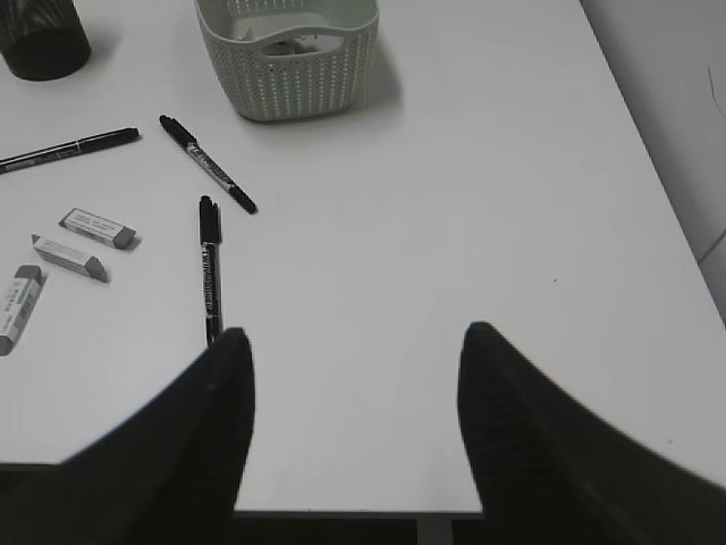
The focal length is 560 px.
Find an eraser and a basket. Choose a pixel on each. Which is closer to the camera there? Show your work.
Eraser: at (79, 261), depth ~ 39.6 cm
Basket: at (290, 59), depth ~ 45.1 cm
Depths: 39.6 < 45.1
Answer: eraser
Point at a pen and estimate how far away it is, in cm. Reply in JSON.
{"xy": [187, 142], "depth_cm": 48.5}
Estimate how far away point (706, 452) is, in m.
0.345
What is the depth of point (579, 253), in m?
0.434
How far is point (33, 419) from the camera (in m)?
0.344
